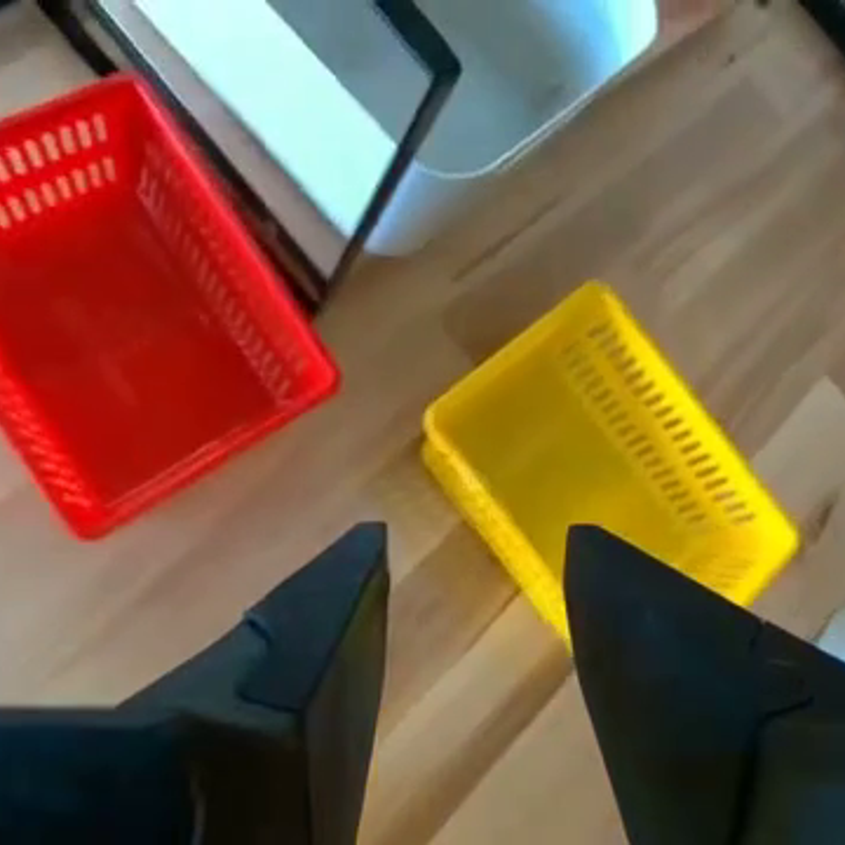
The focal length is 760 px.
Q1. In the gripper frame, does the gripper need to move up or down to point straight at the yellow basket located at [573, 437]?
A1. Down.

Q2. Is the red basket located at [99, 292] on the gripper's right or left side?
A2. Left.

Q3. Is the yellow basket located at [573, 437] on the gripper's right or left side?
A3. Right.

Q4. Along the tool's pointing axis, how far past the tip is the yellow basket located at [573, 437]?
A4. 0.264 metres.

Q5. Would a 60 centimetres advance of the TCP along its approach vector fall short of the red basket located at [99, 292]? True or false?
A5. False.

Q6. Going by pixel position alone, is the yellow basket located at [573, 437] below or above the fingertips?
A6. Above.

